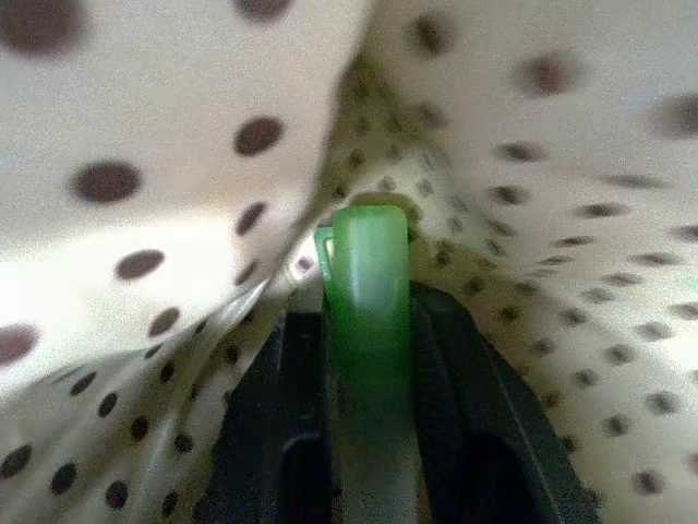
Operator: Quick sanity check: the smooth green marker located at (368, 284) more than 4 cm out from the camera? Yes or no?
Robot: yes
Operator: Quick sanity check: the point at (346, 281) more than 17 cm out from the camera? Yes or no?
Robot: no
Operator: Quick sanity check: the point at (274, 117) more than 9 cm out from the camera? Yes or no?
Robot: no
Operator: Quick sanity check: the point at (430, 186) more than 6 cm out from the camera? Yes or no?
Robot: yes
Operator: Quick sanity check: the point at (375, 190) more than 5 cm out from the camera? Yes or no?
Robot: yes
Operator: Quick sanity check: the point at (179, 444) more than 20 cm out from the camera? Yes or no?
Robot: no
